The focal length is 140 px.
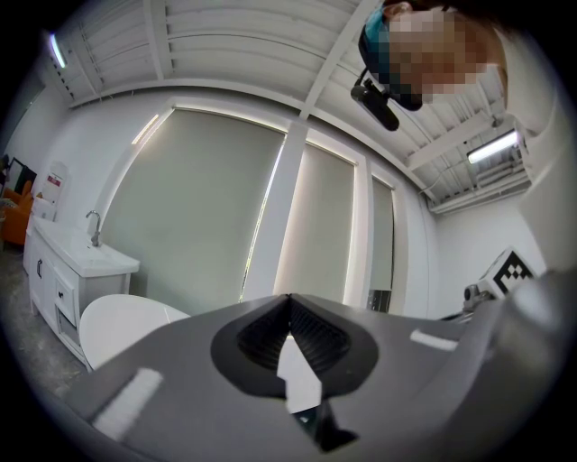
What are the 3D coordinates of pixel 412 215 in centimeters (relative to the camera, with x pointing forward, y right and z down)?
(165.5, 180.3, -21.1)

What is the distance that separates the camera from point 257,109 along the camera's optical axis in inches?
45.31

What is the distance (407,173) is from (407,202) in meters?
0.457

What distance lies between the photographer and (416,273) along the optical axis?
1463mm

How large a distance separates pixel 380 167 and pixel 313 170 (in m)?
1.007

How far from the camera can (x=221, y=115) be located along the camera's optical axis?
3.848 feet

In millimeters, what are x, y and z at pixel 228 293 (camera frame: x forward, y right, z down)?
(924, -489, 493)

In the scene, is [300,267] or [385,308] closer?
[300,267]

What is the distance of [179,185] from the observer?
939mm

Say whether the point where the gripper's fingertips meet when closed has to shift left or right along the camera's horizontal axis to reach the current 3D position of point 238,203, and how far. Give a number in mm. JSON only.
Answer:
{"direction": "left", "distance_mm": 461}

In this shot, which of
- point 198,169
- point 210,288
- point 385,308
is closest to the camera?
point 210,288

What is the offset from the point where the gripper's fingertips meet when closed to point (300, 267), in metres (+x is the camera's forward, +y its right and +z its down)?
(1.056, 0.062, 0.284)

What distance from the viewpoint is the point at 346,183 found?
1534 millimetres

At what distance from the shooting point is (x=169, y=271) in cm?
80.2

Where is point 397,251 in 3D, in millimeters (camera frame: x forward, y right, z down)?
(1603, 1445, 307)

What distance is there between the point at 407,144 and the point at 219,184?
93.90 inches

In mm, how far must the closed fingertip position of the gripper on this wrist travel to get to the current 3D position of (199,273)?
1088

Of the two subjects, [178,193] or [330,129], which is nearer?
[178,193]

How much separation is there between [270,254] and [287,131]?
1.368 m

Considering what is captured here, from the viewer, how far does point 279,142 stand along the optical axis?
1341mm

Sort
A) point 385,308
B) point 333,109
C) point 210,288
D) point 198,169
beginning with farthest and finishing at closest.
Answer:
1. point 385,308
2. point 333,109
3. point 198,169
4. point 210,288

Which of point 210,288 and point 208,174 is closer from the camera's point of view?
point 210,288

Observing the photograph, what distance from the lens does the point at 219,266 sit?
94.4cm

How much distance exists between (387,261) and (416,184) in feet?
5.272

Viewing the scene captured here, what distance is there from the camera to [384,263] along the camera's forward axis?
4.915ft

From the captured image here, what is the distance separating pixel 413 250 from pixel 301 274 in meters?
1.631

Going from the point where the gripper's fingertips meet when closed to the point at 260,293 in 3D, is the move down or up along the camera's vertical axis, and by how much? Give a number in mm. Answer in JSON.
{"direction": "down", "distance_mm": 395}
